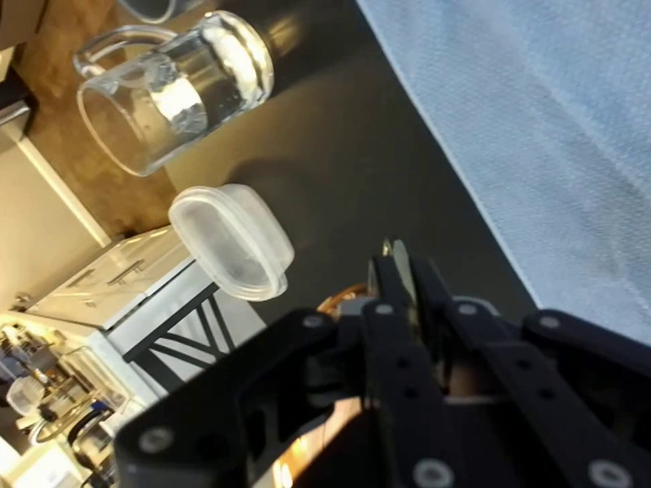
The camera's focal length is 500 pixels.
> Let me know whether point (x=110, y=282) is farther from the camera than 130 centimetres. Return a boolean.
true
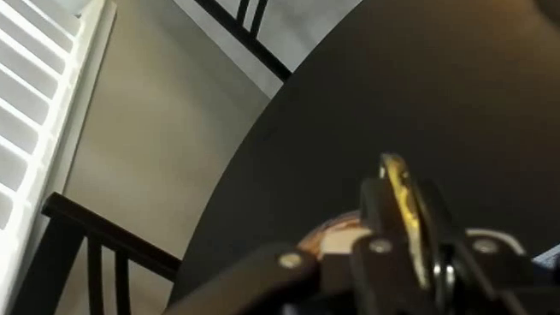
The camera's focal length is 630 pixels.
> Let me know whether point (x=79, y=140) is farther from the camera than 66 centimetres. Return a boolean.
true
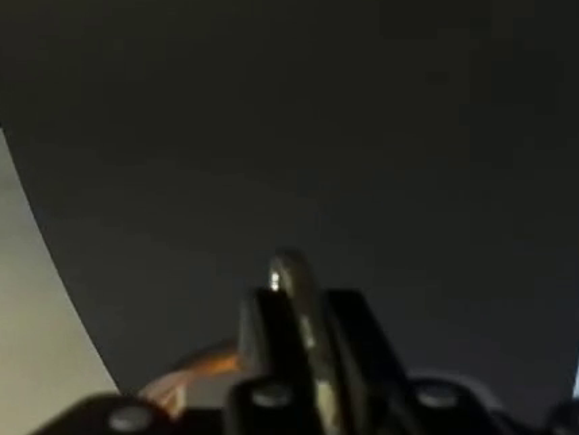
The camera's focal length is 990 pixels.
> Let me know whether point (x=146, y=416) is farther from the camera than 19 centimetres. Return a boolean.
false
